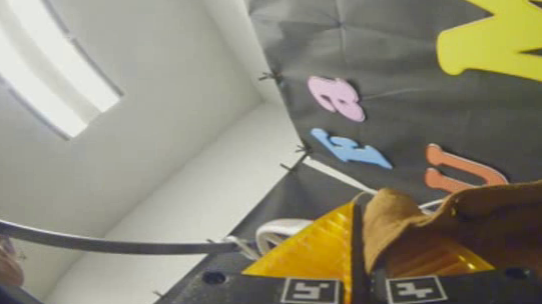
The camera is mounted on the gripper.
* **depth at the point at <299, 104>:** 102.8 cm
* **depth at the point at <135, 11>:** 113.4 cm
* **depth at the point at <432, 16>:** 43.8 cm
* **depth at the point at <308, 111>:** 103.2 cm
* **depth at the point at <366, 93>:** 76.3 cm
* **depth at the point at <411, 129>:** 75.2 cm
